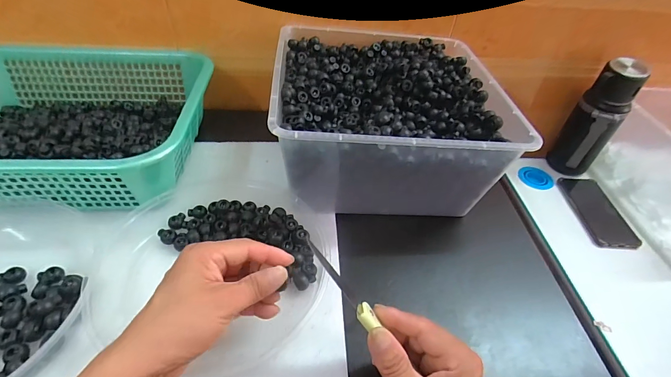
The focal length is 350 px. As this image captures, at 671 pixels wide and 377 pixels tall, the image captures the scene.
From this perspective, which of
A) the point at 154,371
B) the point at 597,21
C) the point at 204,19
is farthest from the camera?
the point at 597,21

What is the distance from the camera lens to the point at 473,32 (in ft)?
1.922

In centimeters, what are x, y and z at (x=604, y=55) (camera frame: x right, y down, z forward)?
(50.9, -25.1, 65.8)

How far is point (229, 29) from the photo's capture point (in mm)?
556

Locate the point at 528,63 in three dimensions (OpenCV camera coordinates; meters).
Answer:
(0.410, -0.266, 0.741)

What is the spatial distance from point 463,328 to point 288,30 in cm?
47.4

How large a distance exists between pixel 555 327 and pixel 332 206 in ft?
0.948

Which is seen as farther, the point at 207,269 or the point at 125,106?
the point at 125,106

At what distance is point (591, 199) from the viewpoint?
69.3 centimetres

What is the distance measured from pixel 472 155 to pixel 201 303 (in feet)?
1.026

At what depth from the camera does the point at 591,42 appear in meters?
0.640

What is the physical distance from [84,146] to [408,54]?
470mm

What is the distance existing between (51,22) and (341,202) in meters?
0.534

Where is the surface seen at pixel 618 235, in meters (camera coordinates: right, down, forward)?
(0.507, 0.085, 0.625)

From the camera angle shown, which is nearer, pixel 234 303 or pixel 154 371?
pixel 154 371

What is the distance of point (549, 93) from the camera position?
0.729 metres

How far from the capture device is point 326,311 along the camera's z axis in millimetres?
355

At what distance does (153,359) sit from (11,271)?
0.252 m

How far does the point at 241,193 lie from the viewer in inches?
18.44

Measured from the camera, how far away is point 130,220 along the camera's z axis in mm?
390

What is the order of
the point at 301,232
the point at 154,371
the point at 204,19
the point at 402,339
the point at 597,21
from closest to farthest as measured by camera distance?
the point at 154,371
the point at 402,339
the point at 301,232
the point at 204,19
the point at 597,21

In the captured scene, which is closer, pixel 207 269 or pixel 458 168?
pixel 207 269

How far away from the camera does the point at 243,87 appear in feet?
2.009
